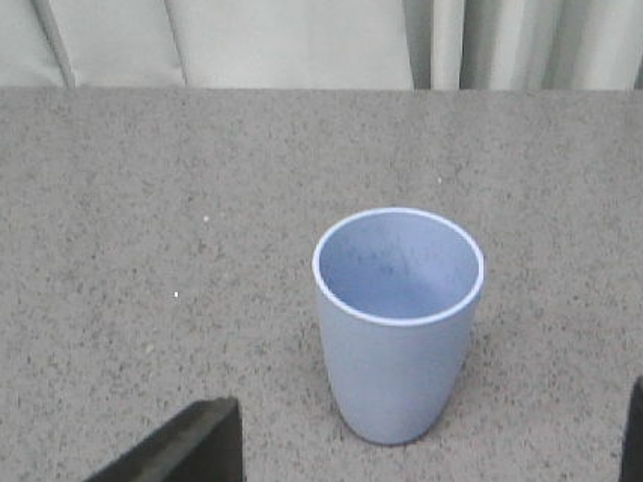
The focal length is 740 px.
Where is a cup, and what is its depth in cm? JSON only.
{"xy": [398, 273], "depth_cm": 38.1}
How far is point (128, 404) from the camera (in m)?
0.390
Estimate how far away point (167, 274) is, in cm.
46.4
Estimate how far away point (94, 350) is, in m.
0.415
